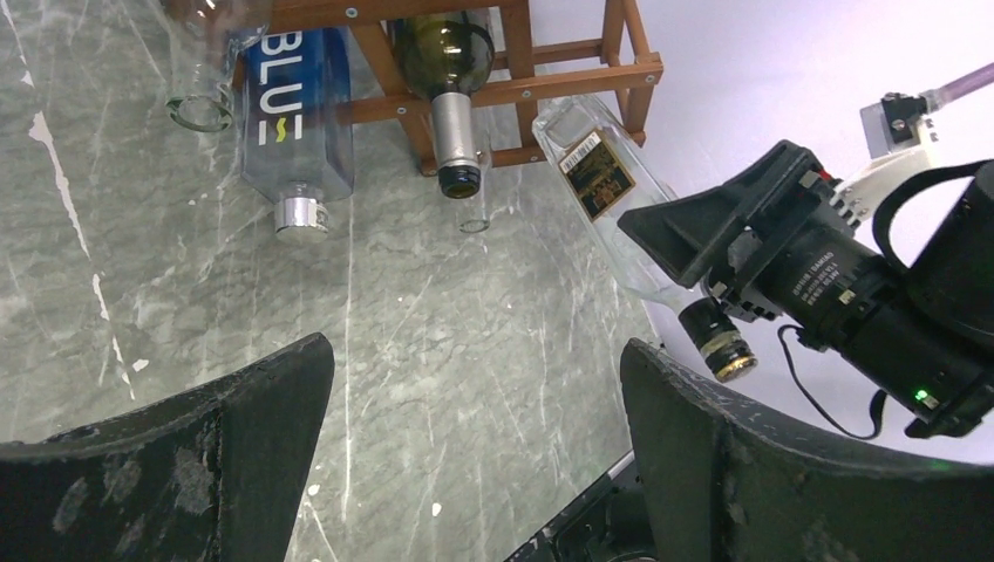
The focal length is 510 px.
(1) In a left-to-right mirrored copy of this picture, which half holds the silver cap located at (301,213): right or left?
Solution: right
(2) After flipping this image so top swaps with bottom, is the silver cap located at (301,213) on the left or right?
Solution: left
